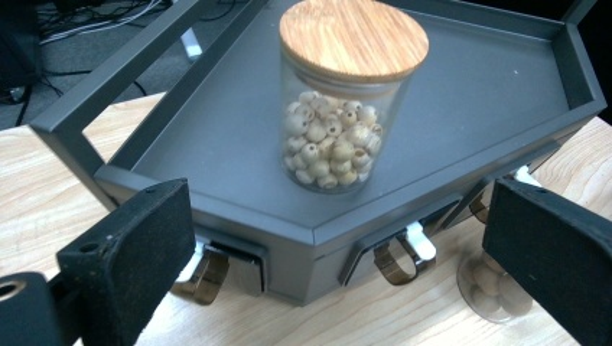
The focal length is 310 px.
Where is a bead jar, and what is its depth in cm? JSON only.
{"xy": [355, 43], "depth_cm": 12.6}
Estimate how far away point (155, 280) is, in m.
0.076
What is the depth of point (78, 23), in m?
1.661
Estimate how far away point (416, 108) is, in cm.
22.7
